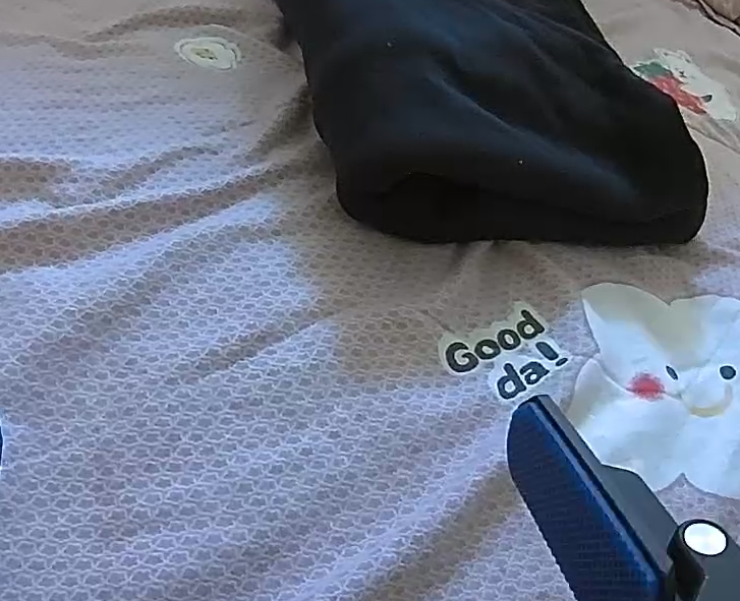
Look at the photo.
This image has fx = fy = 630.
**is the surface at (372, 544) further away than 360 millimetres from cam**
no

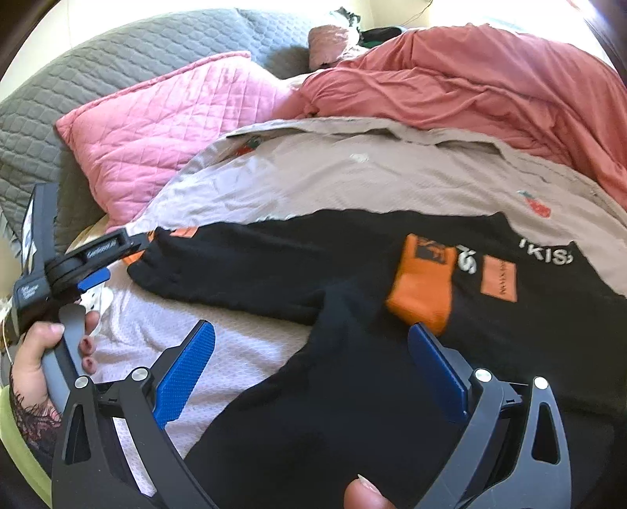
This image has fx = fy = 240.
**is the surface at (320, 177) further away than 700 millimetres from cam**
no

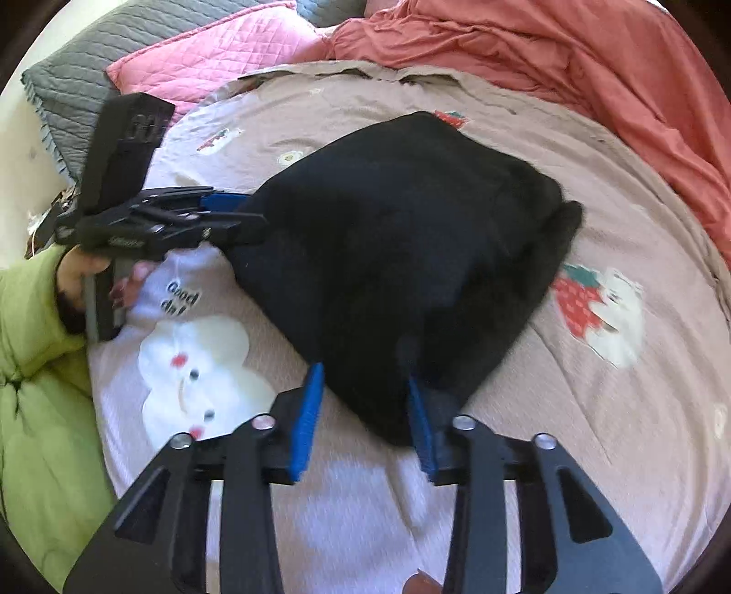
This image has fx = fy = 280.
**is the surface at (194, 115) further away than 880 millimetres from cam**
no

